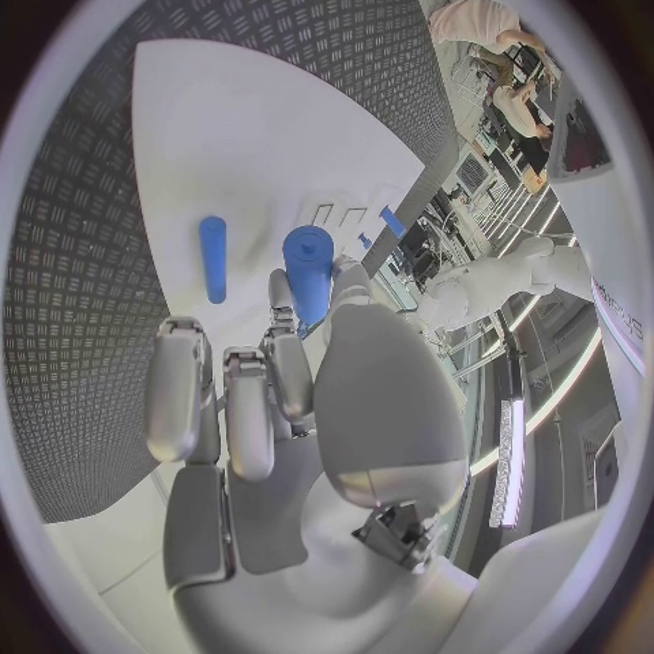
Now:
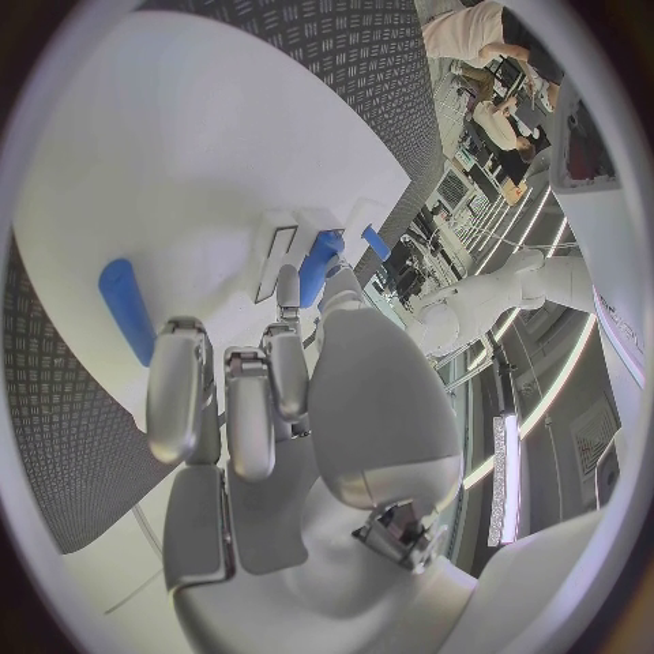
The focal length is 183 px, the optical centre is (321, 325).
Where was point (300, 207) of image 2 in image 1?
[333, 190]
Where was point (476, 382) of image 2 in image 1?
[488, 367]
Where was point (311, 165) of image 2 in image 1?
[343, 159]
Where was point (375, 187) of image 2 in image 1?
[391, 173]
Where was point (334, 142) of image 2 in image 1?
[360, 141]
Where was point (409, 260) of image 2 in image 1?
[425, 243]
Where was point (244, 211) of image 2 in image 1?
[296, 191]
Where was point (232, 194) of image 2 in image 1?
[290, 178]
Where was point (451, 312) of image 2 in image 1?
[462, 290]
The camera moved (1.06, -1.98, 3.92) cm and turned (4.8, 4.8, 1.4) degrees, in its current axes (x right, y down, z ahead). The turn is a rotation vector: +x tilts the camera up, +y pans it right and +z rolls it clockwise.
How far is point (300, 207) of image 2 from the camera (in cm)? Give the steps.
Match in image 1: (333, 190)
Lens distortion: too large to triangulate
Estimated depth ≈ 11.6 cm
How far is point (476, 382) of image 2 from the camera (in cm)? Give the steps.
Match in image 1: (488, 367)
Lens distortion: too large to triangulate
Estimated depth ≈ 179.3 cm
